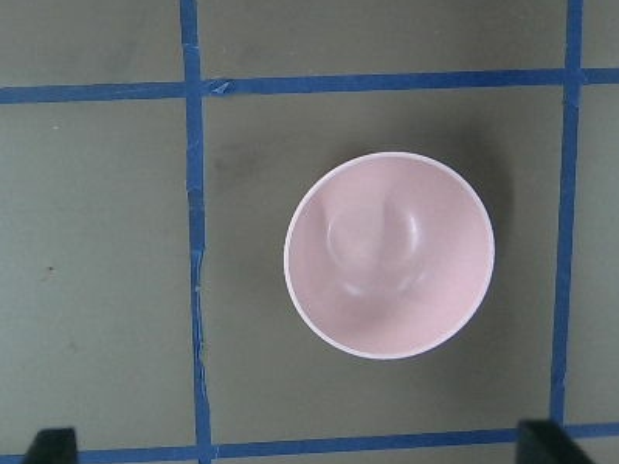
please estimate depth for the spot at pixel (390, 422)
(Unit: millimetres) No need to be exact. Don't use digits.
Four hundred ninety-eight millimetres
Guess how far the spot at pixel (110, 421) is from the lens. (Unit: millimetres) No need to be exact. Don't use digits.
Four hundred sixty-nine millimetres
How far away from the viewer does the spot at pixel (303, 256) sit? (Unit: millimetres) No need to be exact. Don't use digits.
Four hundred thirty-seven millimetres
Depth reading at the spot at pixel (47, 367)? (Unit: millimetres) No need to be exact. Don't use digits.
Four hundred fifty-five millimetres
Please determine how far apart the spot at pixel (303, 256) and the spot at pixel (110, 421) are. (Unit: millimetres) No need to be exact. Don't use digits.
One hundred sixty-nine millimetres
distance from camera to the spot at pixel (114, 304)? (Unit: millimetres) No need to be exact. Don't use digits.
Four hundred fifty-two millimetres
